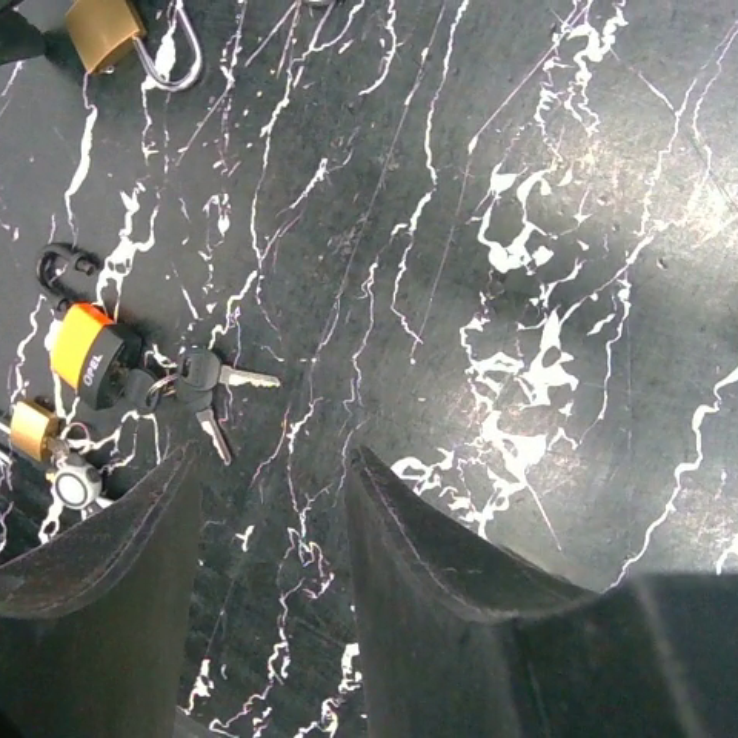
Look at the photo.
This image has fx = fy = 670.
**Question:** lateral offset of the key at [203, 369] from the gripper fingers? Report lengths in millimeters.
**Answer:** 35 millimeters to the left

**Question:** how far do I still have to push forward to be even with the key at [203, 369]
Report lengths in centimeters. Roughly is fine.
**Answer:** 14 centimeters

